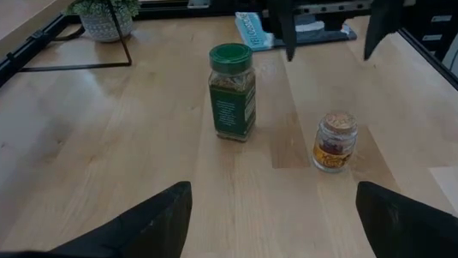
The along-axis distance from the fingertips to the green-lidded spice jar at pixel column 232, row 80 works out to 7.4 inches.
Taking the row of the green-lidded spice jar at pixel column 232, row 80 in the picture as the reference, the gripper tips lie below it.
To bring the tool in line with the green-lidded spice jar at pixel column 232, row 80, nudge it left.
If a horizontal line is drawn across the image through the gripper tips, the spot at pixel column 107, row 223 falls below it.
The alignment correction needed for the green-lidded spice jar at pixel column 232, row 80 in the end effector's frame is 1.1 inches to the left and 0.9 inches up.
